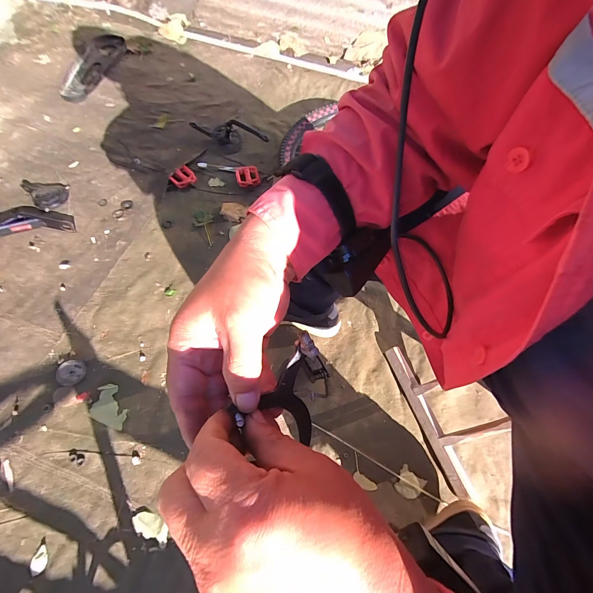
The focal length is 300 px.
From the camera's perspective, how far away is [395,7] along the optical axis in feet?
3.910

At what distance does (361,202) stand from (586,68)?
0.139 meters

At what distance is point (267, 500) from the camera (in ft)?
0.428

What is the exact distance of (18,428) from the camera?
62.5 centimetres

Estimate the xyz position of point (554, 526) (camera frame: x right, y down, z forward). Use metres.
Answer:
(0.256, 0.229, 0.299)

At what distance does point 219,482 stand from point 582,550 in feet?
1.187

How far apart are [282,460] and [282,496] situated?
0.116ft

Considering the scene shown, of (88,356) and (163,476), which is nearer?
(163,476)

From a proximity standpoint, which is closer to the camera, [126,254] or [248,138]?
[126,254]

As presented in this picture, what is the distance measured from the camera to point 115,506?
1.899 ft

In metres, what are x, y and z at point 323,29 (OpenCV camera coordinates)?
(0.115, -1.114, 1.259)

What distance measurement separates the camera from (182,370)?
0.204 meters

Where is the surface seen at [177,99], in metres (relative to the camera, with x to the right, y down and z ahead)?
(-0.475, -0.783, 1.198)

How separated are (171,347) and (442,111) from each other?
0.827ft

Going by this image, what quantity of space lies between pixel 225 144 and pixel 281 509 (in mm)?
1151

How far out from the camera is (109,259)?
2.742 feet

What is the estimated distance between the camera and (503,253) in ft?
0.644

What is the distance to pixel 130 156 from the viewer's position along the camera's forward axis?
1038mm

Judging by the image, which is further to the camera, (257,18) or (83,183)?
(257,18)

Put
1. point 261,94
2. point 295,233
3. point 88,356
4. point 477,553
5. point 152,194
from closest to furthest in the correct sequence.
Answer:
point 295,233
point 477,553
point 88,356
point 152,194
point 261,94

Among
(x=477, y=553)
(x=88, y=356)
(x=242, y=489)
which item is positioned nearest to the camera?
(x=242, y=489)

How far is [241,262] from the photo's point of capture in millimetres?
208

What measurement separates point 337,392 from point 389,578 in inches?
22.95
